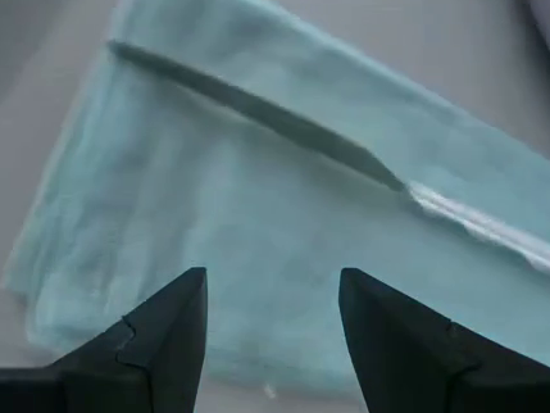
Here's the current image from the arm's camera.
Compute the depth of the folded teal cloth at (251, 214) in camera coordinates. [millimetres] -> ~139 mm.
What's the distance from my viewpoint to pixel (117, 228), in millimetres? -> ~121 mm.
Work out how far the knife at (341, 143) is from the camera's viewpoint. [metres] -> ~0.152 m.
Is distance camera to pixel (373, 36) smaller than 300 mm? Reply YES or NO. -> YES.
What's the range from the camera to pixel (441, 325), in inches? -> ~2.9 in.
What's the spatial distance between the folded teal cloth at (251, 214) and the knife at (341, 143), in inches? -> ~1.7 in.
